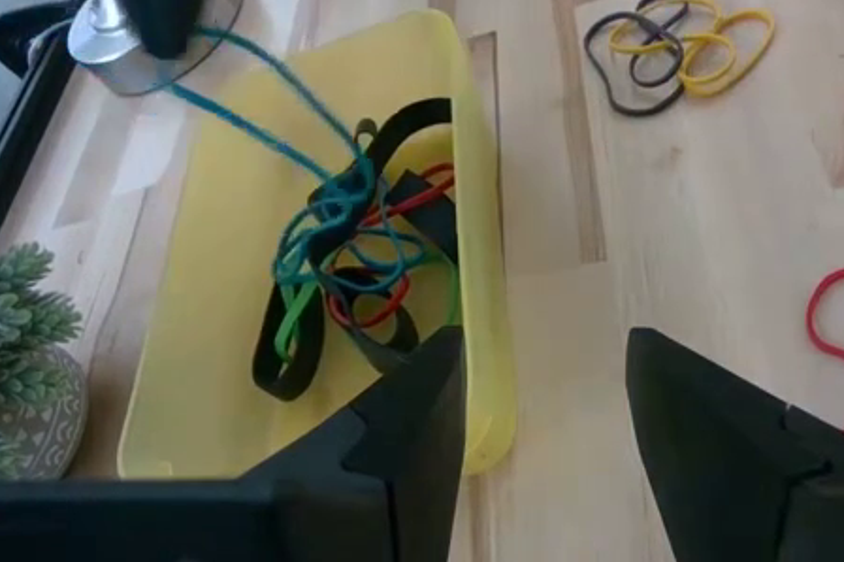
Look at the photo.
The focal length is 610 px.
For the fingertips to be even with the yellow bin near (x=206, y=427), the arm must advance 9.7 cm.
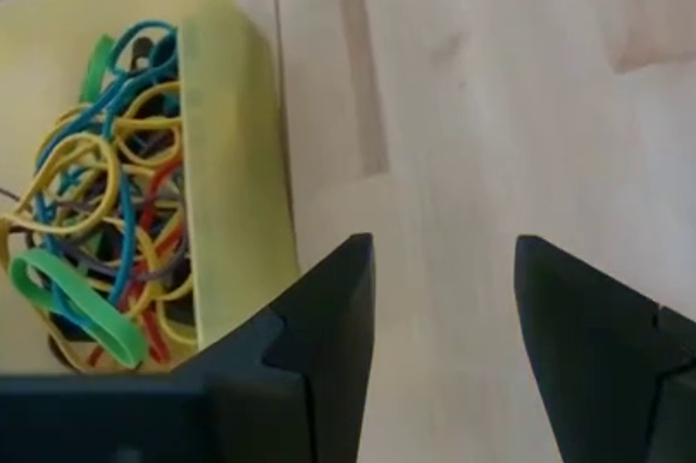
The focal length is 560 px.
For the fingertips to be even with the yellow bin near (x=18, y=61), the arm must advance 15.6 cm.
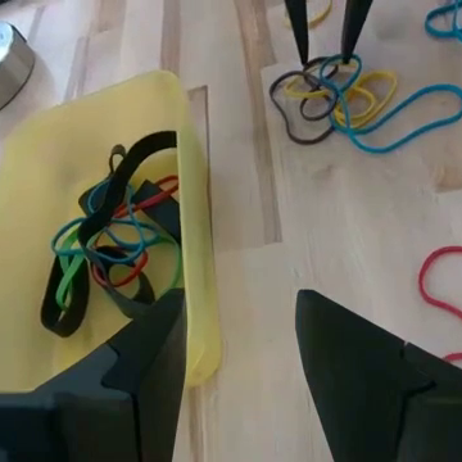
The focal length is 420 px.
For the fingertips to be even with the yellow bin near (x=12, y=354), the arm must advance 9.9 cm.
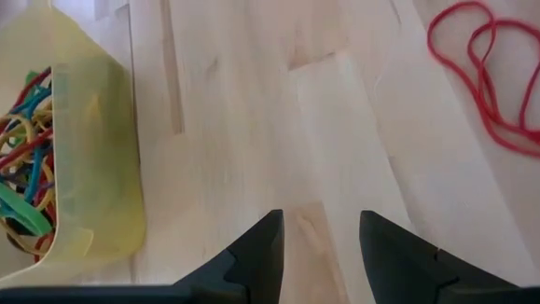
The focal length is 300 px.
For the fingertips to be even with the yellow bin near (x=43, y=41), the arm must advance 15.5 cm.
